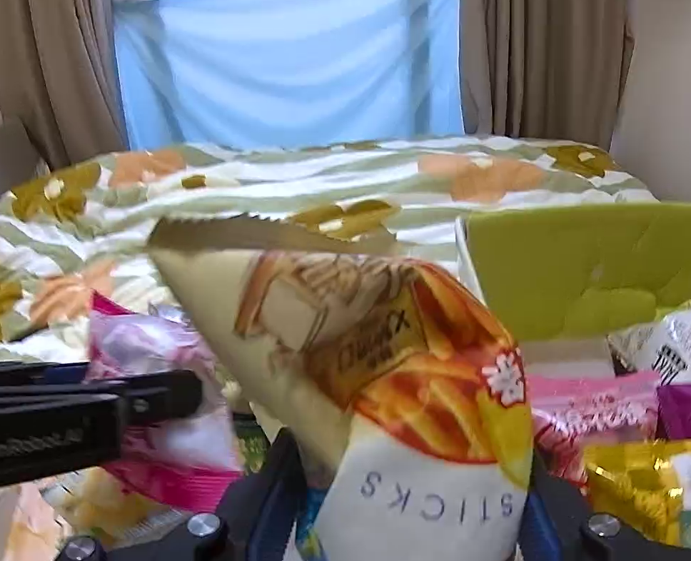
What's the distance to the spot at pixel [160, 352] from the camera position (millimeters)? Roughly is fine.
Answer:
179 millimeters
Figure out whether the spot at pixel [412, 380] or the spot at pixel [445, 236] is nearer the camera.
Answer:
the spot at pixel [412, 380]
Work out how far the spot at pixel [268, 506] is from the camera's viewpoint. (Unit: millimeters) Roughly is fine.
Answer:
82 millimeters
distance from camera to the spot at pixel [631, 288] (millimeters)? Roughly is fine.
Answer:
335 millimeters
How far away does the spot at pixel [115, 135] sit from the point where this was shot (millimeters)? Roughly is fine.
Answer:
1366 millimeters
